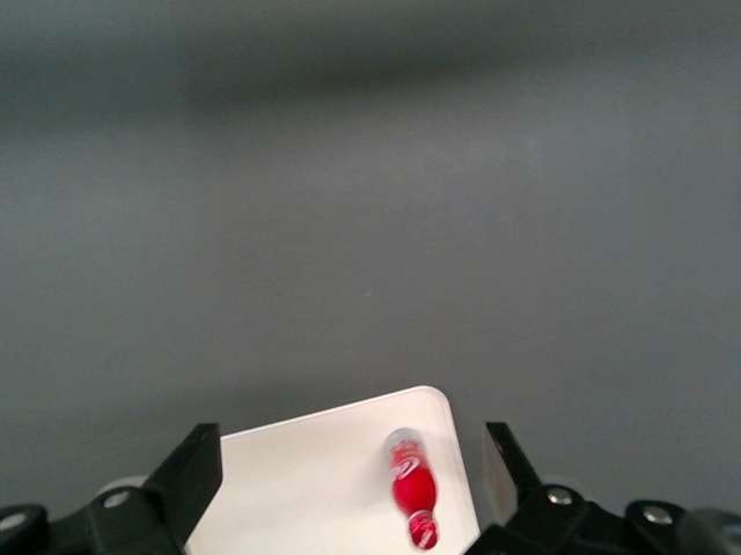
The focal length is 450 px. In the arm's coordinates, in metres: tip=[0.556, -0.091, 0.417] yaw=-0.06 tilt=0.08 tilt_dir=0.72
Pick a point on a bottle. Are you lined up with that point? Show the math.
Bottle: pixel (411, 485)
Going straight down, the gripper lands at: (352, 295)
Offset right in the image: about 0.059 m
Offset up in the image: about -0.194 m
Image right, in the arm's axes = (cos(yaw), sin(yaw)) = (cos(-0.06), sin(-0.06)) = (0.998, -0.060)
Image up, in the arm's axes = (-sin(yaw), cos(yaw)) = (0.060, 0.998)
Move = offset right * image right + offset up * image up = 0.059 * (0.998, -0.060) + (-0.194) * (0.060, 0.998) = (0.047, -0.197) m
Target = tip + move = (0.556, -0.091) + (0.047, -0.197) = (0.603, -0.288) m
Distance to move = sqrt(0.047^2 + (-0.197)^2) = 0.203 m
Lined up (within 0.02 m)? 0.203 >= 0.02, so no
